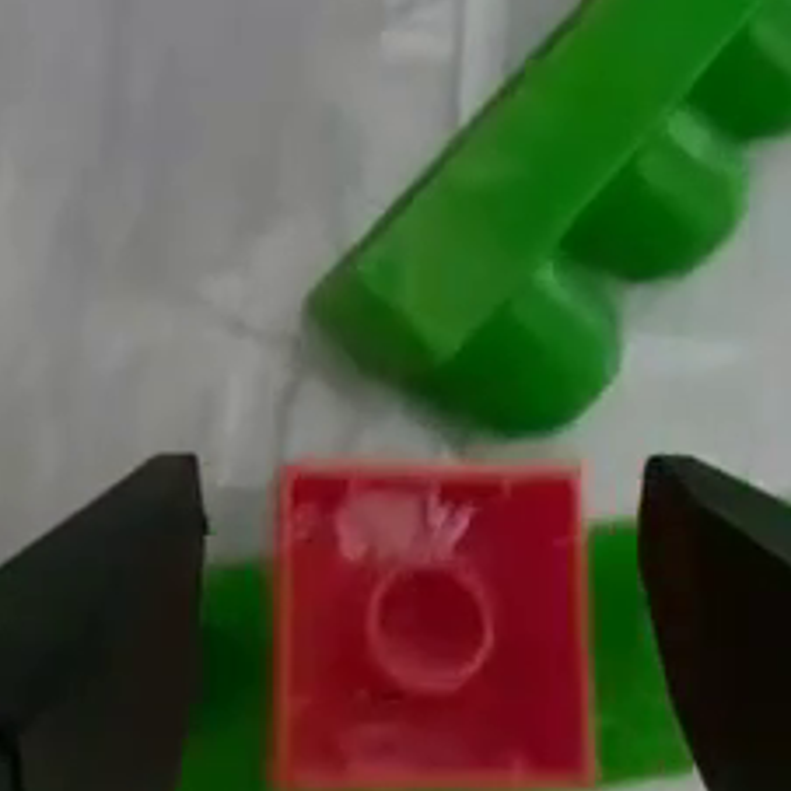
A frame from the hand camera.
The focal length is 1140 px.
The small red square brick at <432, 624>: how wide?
The small red square brick at <432, 624> has a width of 3.1 cm.
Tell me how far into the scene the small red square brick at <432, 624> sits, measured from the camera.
In camera coordinates, the small red square brick at <432, 624> has a depth of 11.2 cm.
